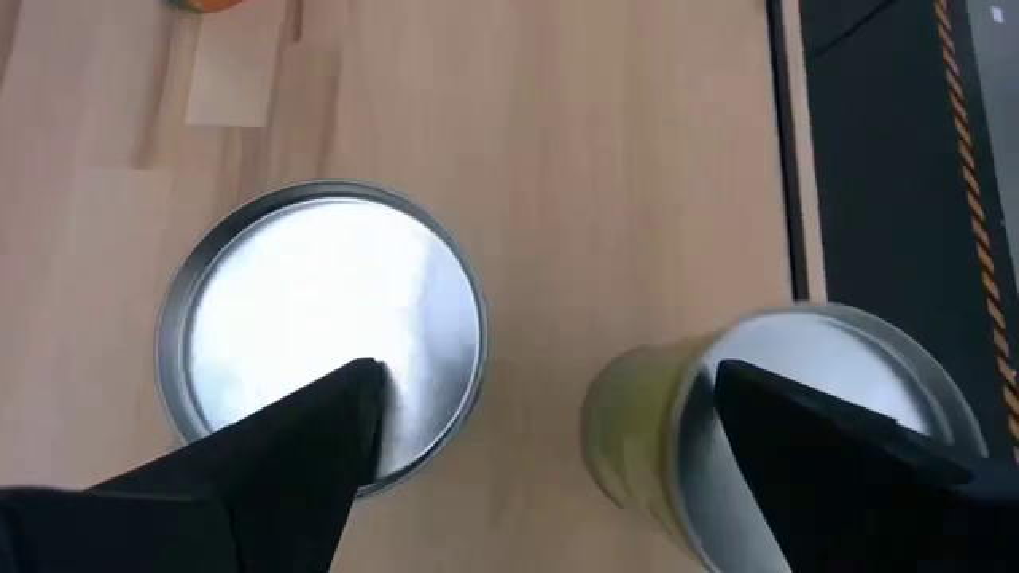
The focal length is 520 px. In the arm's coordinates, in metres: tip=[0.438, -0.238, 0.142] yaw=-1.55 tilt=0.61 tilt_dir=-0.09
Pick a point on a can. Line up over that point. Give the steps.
Can: pixel (327, 279)
Going straight down, the gripper lands at: (515, 399)
Gap right in the image ≈ -0.051 m
Gap up in the image ≈ 0.022 m
Image right, in the arm's axes = (cos(yaw), sin(yaw)) = (cos(-1.55), sin(-1.55)) = (0.021, -1.000)
Image up, in the arm's axes = (-sin(yaw), cos(yaw)) = (1.000, 0.021)
Move = gap right × image right + gap up × image up = -0.051 × (0.021, -1.000) + 0.022 × (1.000, 0.021) = (0.021, 0.051) m
Goal = tip + move = (0.438, -0.238) + (0.021, 0.051) = (0.459, -0.187) m
Length of the move = √(0.021² + 0.051²) = 0.055 m
Lined up already (within 0.02 m)? 0.055 ≥ 0.02, so no
